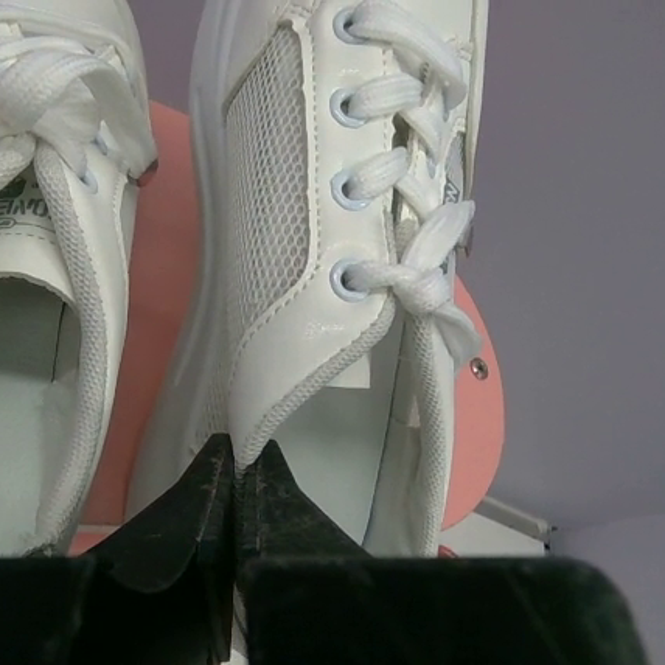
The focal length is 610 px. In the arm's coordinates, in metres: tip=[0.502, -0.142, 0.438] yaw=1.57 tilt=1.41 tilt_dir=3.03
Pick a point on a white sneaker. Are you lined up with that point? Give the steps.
White sneaker: pixel (334, 109)
Going straight down, the gripper lands at: (244, 447)
Error right in the picture ≈ -0.012 m (as if seen from straight overhead; perspective puts the point's pixel right of the landing spot)
Error up in the picture ≈ 0.058 m
Picture right, in the arm's axes = (cos(yaw), sin(yaw)) = (cos(1.57), sin(1.57)) = (0.001, 1.000)
Picture up, in the arm's axes = (-sin(yaw), cos(yaw)) = (-1.000, 0.001)
Move = error right * picture right + error up * picture up = -0.012 * (0.001, 1.000) + 0.058 * (-1.000, 0.001) = (-0.058, -0.012) m
New position = tip + move = (0.502, -0.142) + (-0.058, -0.012) = (0.444, -0.154) m
Distance to move = sqrt((-0.058)^2 + (-0.012)^2) = 0.059 m
Lined up (within 0.02 m)? 0.059 >= 0.02, so no
